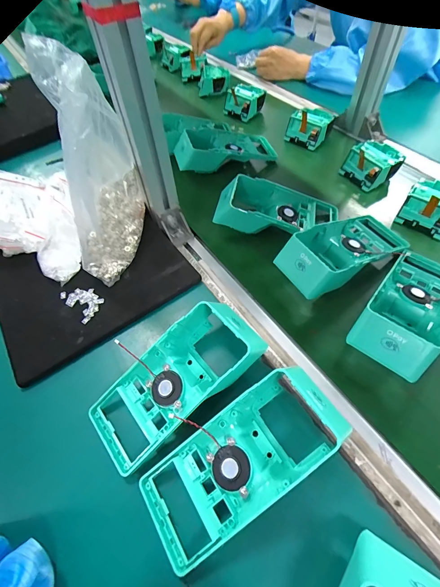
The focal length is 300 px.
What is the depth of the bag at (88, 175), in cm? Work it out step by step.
Opposite edges: (41, 36), (110, 286)
Physical size ~ 31.8 cm
Apparent size = sqrt((110 - 41)**2 + (286 - 36)**2) = 259 px
Depth = focal length * physical size / apparent size = 300 * 31.8 / 259 = 36.8 cm
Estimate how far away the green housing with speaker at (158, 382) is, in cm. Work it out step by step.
Opposite edges: (103, 445), (243, 320)
Physical size ~ 19.6 cm
Apparent size = sqrt((243 - 103)**2 + (445 - 320)**2) = 188 px
Depth = focal length * physical size / apparent size = 300 * 19.6 / 188 = 31.3 cm
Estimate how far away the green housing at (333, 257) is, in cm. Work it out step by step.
Opposite edges: (286, 278), (381, 223)
Physical size ~ 15.2 cm
Apparent size = sqrt((381 - 286)**2 + (278 - 223)**2) = 110 px
Depth = focal length * physical size / apparent size = 300 * 15.2 / 110 = 41.5 cm
